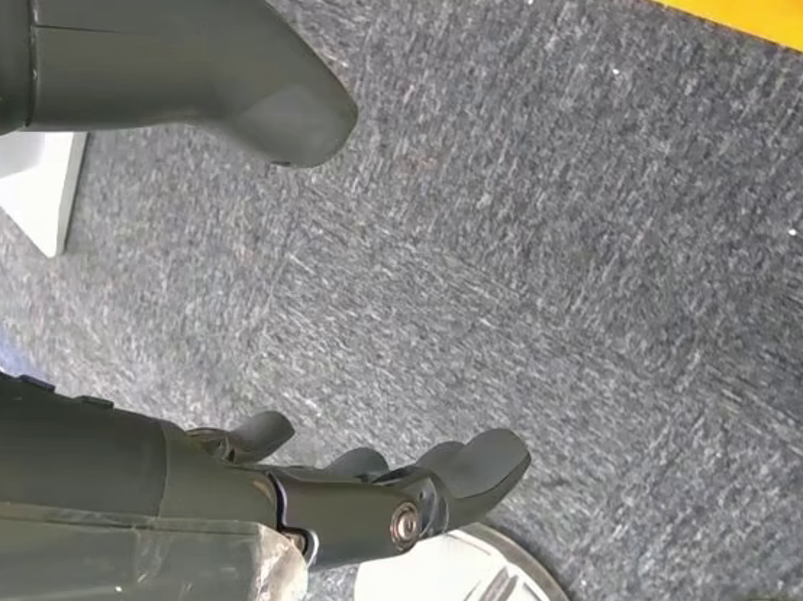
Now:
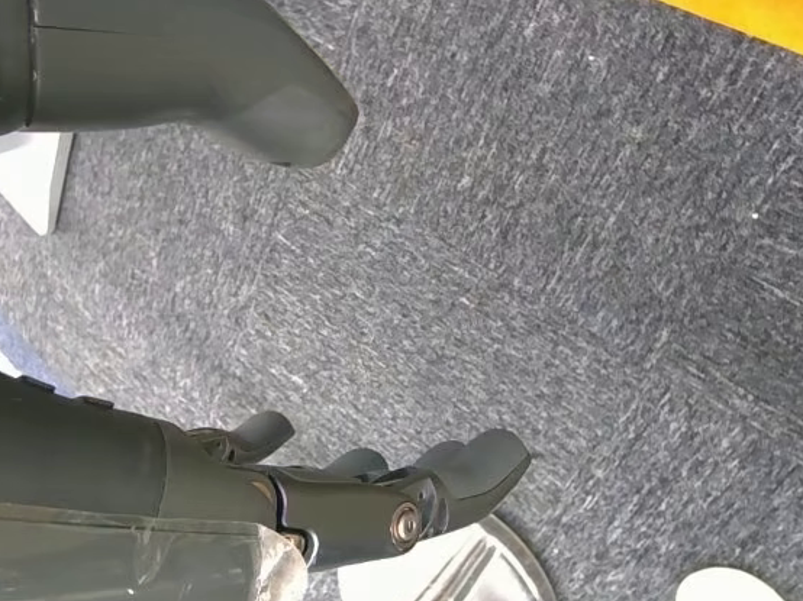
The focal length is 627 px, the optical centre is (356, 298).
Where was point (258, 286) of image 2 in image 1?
[271, 307]
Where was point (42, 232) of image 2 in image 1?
[51, 254]
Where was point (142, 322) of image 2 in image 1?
[152, 345]
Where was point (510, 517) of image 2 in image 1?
[536, 547]
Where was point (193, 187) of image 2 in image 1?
[204, 207]
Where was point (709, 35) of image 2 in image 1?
[740, 46]
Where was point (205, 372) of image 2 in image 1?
[215, 396]
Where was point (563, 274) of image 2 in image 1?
[588, 294]
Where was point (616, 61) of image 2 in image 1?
[642, 74]
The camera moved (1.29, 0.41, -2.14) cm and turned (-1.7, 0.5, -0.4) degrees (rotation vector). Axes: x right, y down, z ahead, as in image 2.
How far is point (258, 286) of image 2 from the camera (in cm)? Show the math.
In image 1: (271, 307)
Lens distortion: small
With the camera's turn undone = (271, 307) rotated by (1.7, -0.5, 0.4) degrees = (265, 288)
Shift in x = 265 − 258 = 7 px, too small to triangulate
Depth ≈ 91.2 cm
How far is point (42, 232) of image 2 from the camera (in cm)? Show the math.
In image 1: (51, 254)
Lens distortion: small
With the camera's turn undone = (51, 254) rotated by (1.7, -0.5, 0.4) degrees = (44, 233)
Shift in x = 44 − 42 = 2 px, too small to triangulate
Depth ≈ 119.8 cm
